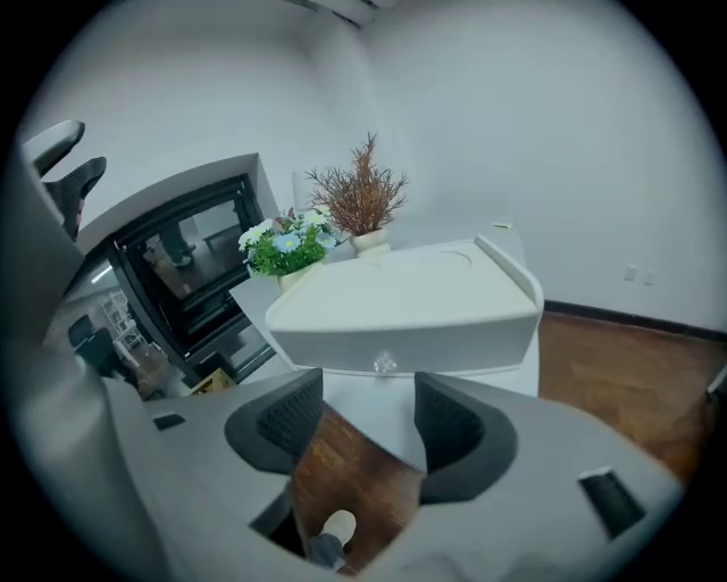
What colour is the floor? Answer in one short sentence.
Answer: The floor is brown.
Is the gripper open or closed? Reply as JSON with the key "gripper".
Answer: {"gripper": "open"}
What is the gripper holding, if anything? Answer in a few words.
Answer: Nothing at all.
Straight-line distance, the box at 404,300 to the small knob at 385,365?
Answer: That's roughly 0.056 metres.
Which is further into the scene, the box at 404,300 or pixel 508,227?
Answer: Pixel 508,227 lies farther out.
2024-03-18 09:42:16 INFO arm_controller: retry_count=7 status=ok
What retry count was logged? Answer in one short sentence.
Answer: The logged retry count was 7.
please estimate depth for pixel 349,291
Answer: About 0.178 metres from the camera.
